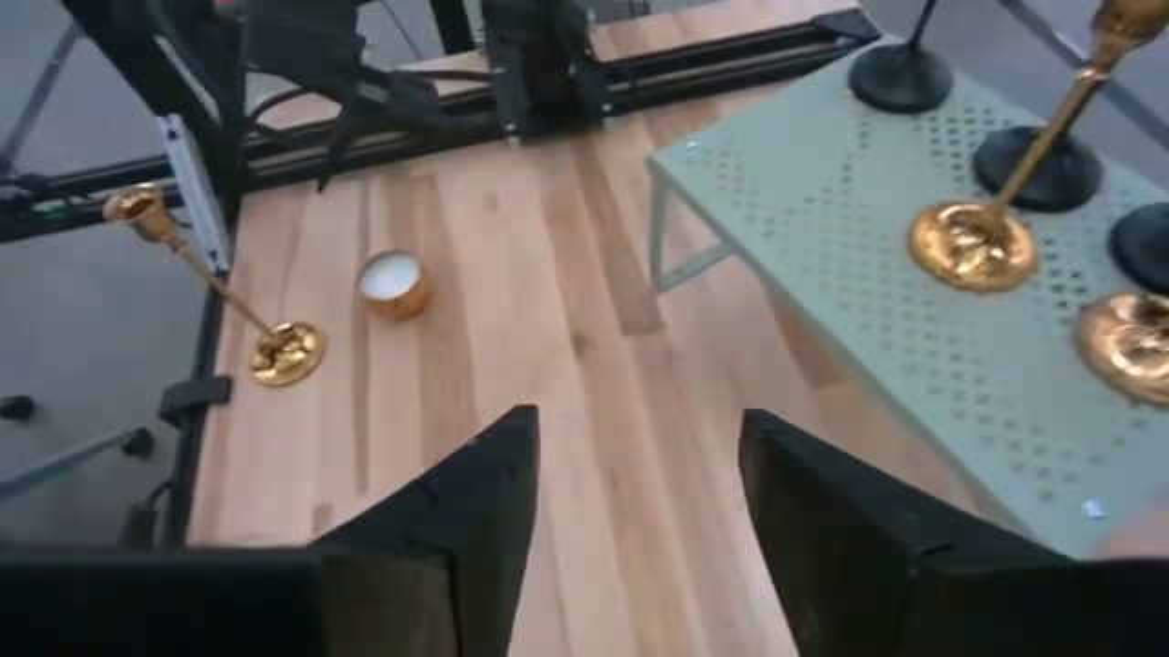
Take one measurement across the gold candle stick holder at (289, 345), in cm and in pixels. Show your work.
Actual span ≈ 19.6 cm
Opposite edges: (126, 192), (308, 374)
Span in pixels = sqrt((308 - 126)^2 + (374 - 192)^2) = 257 px
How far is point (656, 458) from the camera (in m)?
0.454
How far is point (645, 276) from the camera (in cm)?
54.9
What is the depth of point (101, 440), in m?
1.409
